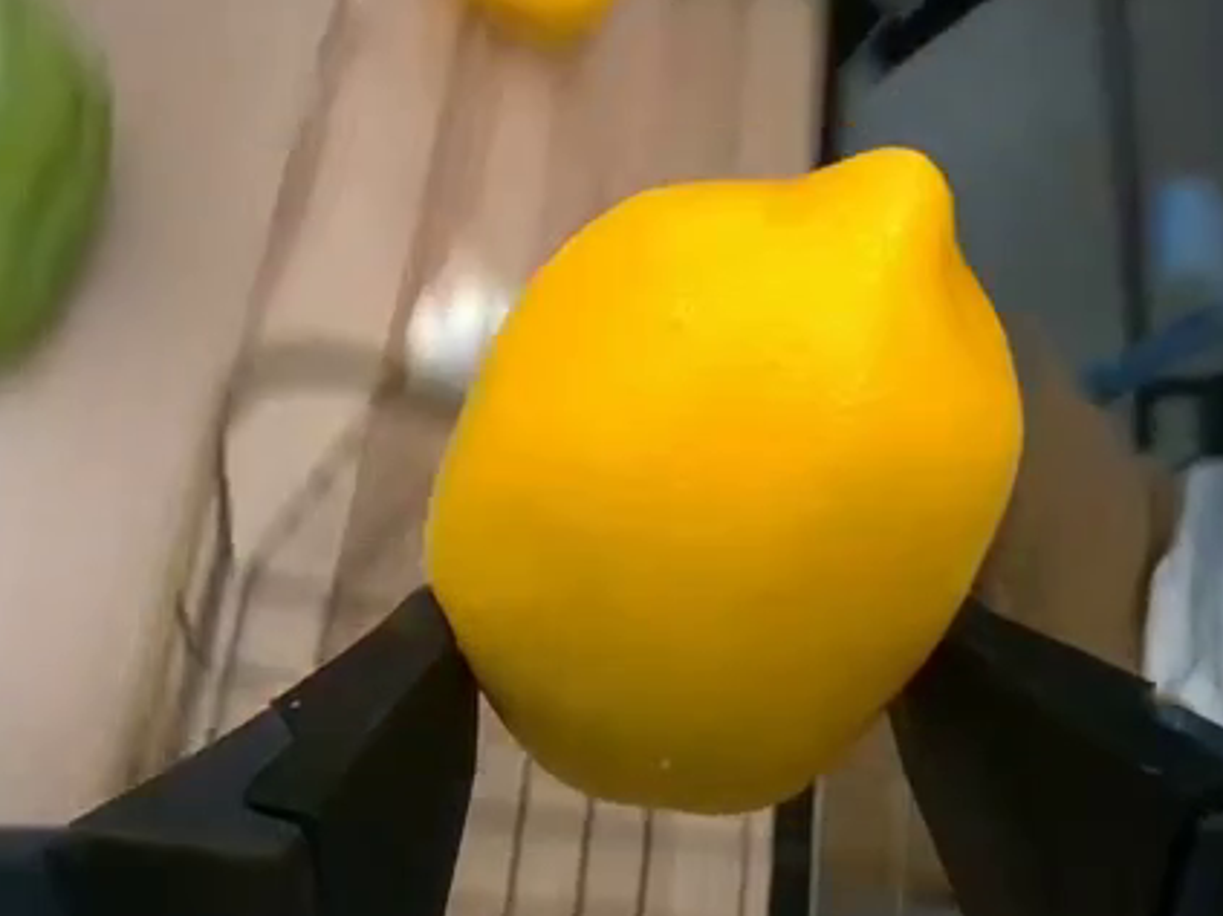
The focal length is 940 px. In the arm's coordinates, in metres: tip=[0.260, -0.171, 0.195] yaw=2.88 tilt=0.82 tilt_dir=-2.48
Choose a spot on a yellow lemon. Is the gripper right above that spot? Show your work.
Yellow lemon: pixel (724, 478)
Where the gripper would land: (672, 634)
Offset right in the image: about -0.020 m (measured in the arm's xy plane; from this camera angle, the point appears right of the landing spot)
Offset up in the image: about 0.009 m
Image right, in the arm's axes = (cos(yaw), sin(yaw)) = (cos(2.88), sin(2.88)) = (-0.966, 0.259)
Image up, in the arm's axes = (-sin(yaw), cos(yaw)) = (-0.259, -0.966)
Move = offset right * image right + offset up * image up = -0.020 * (-0.966, 0.259) + 0.009 * (-0.259, -0.966) = (0.017, -0.014) m
Target = tip + move = (0.260, -0.171) + (0.017, -0.014) = (0.277, -0.185) m
Length of the move = sqrt(0.017^2 + (-0.014)^2) = 0.022 m
Lined up (within 0.02 m)? 0.022 >= 0.02, so no
